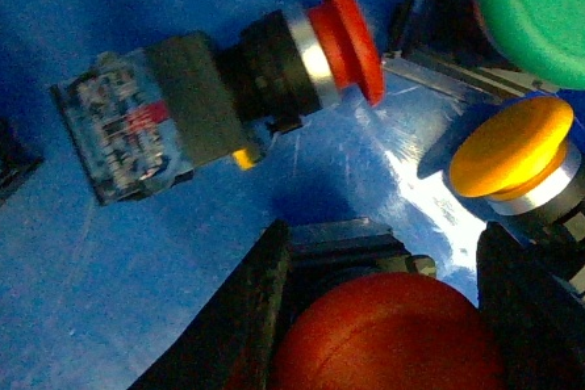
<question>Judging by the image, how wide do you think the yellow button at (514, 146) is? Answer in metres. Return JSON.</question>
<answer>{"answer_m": 0.036}</answer>
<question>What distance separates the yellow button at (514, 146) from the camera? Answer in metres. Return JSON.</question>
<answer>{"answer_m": 0.133}</answer>
